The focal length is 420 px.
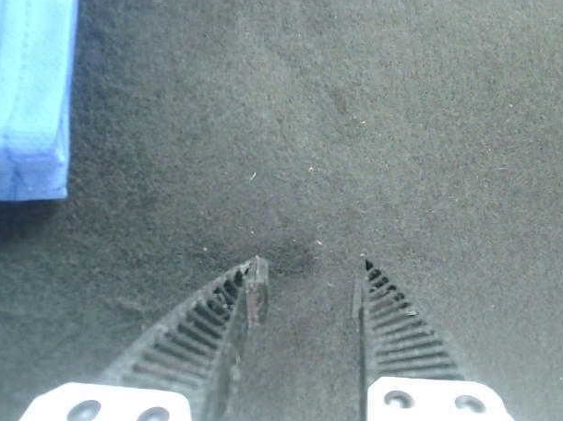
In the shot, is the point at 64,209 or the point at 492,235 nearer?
the point at 64,209

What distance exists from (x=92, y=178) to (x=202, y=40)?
6.2cm

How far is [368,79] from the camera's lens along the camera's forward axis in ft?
0.54

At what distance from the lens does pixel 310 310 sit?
14.6cm

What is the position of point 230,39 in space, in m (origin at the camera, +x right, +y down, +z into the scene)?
(-0.019, -0.063, 0.152)

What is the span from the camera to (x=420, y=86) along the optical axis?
0.17 meters

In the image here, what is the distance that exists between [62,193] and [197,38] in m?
0.07

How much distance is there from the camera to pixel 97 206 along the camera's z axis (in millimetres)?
134

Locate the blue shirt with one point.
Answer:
(28,88)

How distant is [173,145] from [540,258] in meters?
0.15

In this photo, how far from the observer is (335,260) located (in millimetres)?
151

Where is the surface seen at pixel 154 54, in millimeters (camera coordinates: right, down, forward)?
(-44, -54, 145)

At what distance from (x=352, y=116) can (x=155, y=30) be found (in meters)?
0.08

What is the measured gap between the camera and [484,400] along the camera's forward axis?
7.6 cm

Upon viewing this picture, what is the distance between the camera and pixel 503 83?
0.589 feet

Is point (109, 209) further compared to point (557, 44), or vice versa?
point (557, 44)

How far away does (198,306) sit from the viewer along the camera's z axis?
103mm
